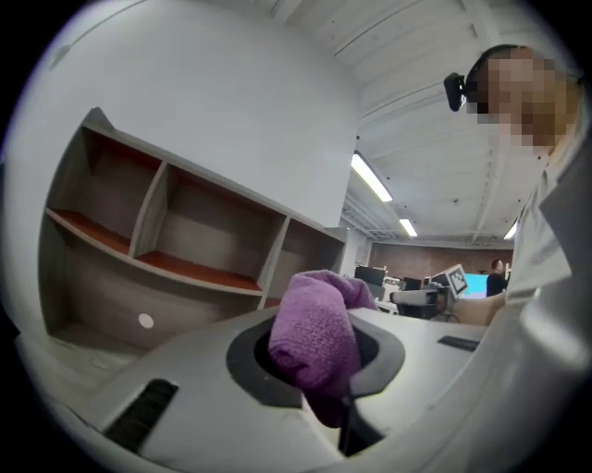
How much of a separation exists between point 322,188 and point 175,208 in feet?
1.86

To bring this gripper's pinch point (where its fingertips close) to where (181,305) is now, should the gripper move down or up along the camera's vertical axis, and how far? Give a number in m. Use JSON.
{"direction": "down", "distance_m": 0.147}

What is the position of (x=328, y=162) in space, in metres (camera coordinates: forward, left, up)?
(0.659, -0.142, 0.371)

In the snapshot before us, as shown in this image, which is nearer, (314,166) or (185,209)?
(185,209)

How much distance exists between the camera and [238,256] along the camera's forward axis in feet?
1.30

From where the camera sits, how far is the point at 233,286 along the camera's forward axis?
0.28 m

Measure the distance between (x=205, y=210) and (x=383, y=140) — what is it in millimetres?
2118

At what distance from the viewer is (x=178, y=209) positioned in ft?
0.96

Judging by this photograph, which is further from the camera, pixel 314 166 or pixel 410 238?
pixel 410 238

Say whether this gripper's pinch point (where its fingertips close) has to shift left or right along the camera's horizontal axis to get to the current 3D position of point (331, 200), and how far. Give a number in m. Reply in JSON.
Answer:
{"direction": "right", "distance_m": 0.143}

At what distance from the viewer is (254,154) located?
16.88 inches

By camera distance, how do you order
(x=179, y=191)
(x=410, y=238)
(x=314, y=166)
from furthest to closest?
(x=410, y=238) → (x=314, y=166) → (x=179, y=191)

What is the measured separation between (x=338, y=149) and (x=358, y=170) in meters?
1.22

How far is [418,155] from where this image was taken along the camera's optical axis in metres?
1.43

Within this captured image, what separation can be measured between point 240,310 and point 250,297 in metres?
0.06

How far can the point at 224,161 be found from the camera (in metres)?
0.37

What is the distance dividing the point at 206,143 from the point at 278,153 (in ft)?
0.84

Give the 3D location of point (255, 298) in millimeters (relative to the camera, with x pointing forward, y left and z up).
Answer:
(333, 117, -168)

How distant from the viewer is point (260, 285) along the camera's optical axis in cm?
34.3

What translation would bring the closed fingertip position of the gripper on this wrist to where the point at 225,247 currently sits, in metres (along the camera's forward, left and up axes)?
(0.264, 0.228, 0.016)

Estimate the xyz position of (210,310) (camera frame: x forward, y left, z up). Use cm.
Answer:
(34.5, 27.3, -23.1)

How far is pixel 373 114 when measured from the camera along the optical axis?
3.879 feet

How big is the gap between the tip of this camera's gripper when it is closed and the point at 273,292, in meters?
0.42

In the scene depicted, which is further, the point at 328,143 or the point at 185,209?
the point at 328,143

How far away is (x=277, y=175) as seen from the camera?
1.597 feet

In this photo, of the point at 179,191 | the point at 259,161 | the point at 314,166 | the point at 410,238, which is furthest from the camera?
the point at 410,238

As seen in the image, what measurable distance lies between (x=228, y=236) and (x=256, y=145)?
0.33 meters
